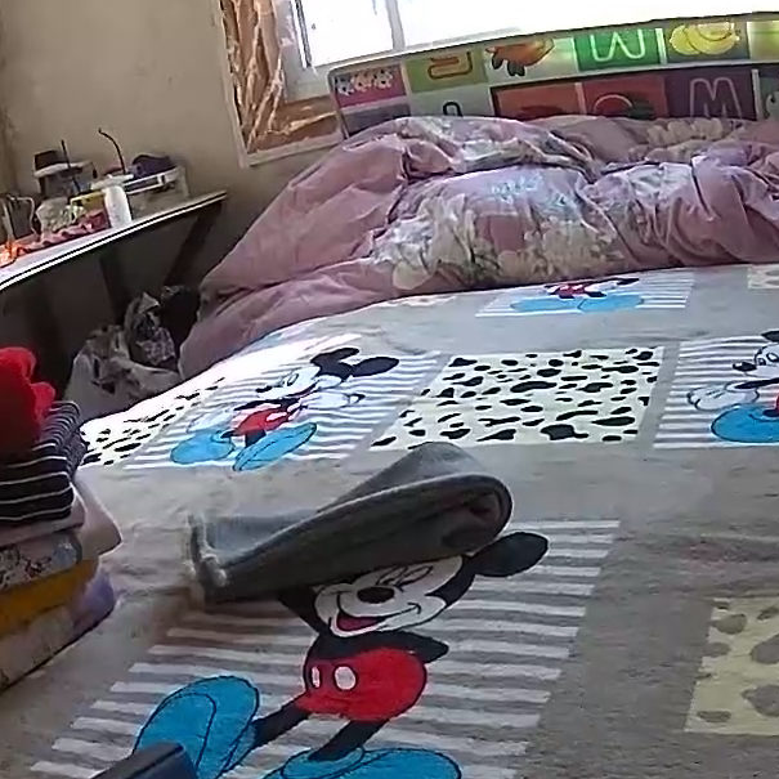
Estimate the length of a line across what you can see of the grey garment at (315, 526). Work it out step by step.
Actual span ≈ 23.5 cm
Endpoints: (190, 553), (506, 486)
Apparent span = √((506 - 190)² + (553 - 486)²) = 323 px
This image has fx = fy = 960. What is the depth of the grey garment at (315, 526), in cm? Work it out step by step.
Distance = focal length · actual span / apparent span = 960 · 23.5 / 323 = 69.8 cm
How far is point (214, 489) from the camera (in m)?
0.884
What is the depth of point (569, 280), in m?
1.505
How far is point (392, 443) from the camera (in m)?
0.944
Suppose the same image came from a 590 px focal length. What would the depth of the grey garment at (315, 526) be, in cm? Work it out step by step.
Distance = focal length · actual span / apparent span = 590 · 23.5 / 323 = 42.9 cm
